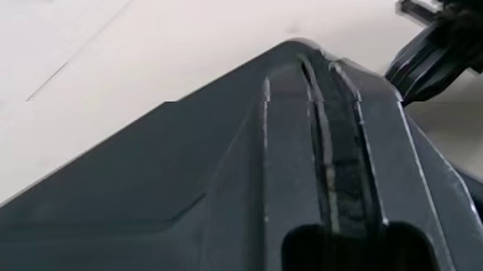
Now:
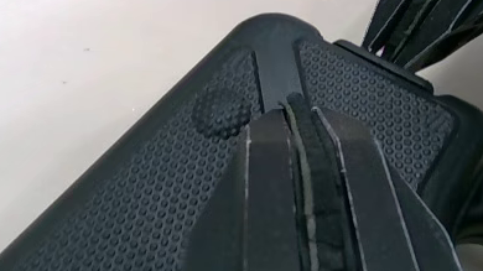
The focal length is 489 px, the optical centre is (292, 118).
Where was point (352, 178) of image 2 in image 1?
on the gripper
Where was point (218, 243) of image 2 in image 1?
on the gripper
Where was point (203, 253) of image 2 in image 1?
on the gripper
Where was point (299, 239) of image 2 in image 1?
on the gripper
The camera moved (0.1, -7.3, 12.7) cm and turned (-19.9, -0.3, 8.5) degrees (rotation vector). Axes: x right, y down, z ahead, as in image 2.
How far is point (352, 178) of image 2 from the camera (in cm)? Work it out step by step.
Match in image 1: it moves with the camera, so can't triangulate
Estimated depth ~ 6.7 cm
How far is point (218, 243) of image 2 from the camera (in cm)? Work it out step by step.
Match in image 1: it moves with the camera, so can't triangulate
Estimated depth ~ 6.0 cm
